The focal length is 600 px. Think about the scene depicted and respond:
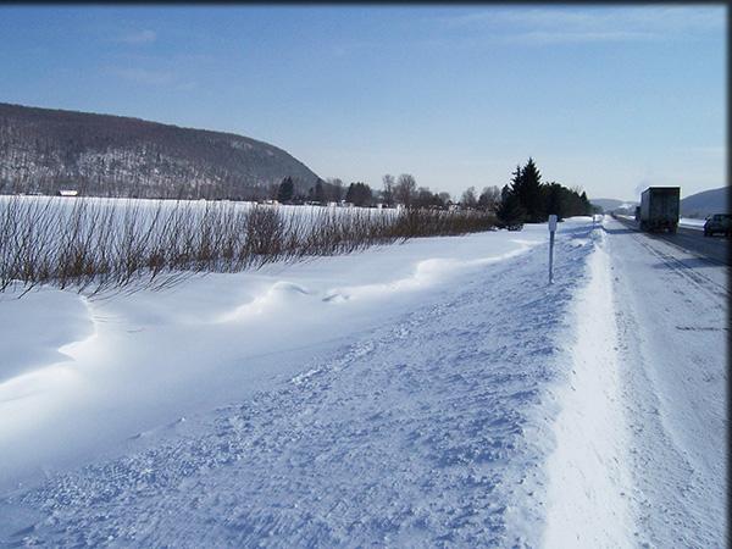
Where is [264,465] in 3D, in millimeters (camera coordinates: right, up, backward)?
(-724, -1357, -4250)

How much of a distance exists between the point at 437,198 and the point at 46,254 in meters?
29.0

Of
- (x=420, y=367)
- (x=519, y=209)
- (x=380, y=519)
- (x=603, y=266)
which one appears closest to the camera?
(x=380, y=519)

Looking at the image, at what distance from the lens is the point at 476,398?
523 centimetres

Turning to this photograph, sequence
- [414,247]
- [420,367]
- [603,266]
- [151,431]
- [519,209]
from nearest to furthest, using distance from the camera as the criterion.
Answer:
[151,431]
[420,367]
[603,266]
[414,247]
[519,209]

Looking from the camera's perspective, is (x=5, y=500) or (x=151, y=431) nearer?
(x=5, y=500)

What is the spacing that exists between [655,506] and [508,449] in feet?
3.19

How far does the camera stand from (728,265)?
774 inches

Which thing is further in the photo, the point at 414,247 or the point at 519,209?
the point at 519,209

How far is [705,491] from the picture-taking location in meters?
4.09

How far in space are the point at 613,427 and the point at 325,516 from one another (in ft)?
9.40

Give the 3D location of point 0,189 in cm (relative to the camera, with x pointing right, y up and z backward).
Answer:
(-690, 160, -1130)

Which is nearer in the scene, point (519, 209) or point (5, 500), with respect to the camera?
point (5, 500)

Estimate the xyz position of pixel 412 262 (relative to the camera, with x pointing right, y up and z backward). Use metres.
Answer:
(1.48, 0.37, -18.88)

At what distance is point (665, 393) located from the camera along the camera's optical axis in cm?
617

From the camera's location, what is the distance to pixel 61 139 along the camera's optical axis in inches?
1538

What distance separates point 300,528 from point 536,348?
4300 millimetres

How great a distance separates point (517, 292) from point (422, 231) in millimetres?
21985

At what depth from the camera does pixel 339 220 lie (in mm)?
24641

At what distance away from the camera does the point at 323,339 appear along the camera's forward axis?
8938 millimetres

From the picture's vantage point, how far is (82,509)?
12.6ft

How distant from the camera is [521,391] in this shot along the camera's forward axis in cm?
523

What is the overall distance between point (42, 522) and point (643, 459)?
13.8 ft
